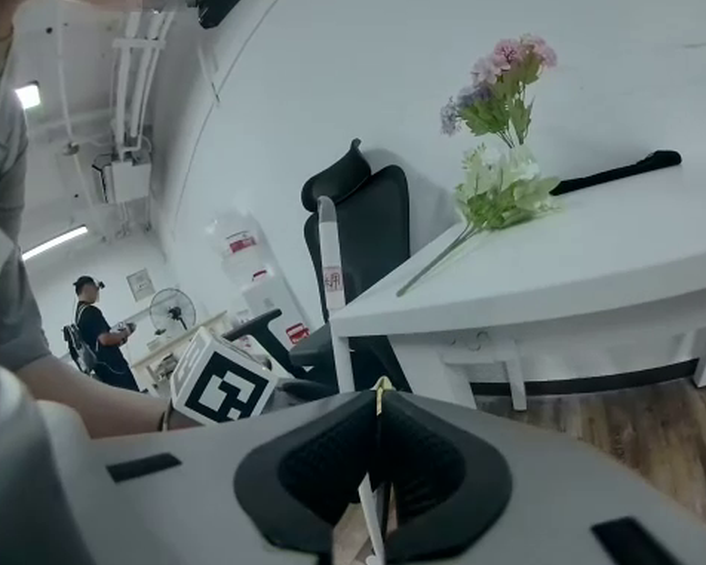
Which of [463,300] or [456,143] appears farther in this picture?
[456,143]

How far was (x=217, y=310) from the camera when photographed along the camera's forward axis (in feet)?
8.410

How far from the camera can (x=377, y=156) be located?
708mm

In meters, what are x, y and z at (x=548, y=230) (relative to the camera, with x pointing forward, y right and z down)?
(0.186, 0.209, -0.058)

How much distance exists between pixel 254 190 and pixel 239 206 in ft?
0.801

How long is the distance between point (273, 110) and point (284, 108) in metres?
0.081

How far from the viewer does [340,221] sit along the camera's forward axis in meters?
0.783

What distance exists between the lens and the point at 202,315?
114.35 inches

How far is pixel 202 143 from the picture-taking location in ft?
4.659

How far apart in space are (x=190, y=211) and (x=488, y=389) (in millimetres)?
2813

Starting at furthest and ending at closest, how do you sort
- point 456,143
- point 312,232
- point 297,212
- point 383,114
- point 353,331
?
point 297,212 > point 312,232 > point 383,114 > point 456,143 > point 353,331

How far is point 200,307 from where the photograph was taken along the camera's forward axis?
296.5cm

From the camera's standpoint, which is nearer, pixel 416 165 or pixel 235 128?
pixel 416 165

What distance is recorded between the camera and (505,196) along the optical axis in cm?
25.2

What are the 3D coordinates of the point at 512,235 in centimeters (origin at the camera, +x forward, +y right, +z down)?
(23.2, 19.5, -6.0)

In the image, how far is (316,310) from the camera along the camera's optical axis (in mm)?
1277

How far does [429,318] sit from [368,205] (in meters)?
0.586

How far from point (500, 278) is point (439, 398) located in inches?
5.86

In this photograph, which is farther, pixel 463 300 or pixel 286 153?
pixel 286 153

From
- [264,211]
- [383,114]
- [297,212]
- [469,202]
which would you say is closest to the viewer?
[469,202]

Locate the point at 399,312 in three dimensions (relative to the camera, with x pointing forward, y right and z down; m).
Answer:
(0.175, 0.037, 0.024)

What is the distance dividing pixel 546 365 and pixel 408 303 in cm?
81.4

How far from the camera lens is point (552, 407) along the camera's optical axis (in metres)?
0.576
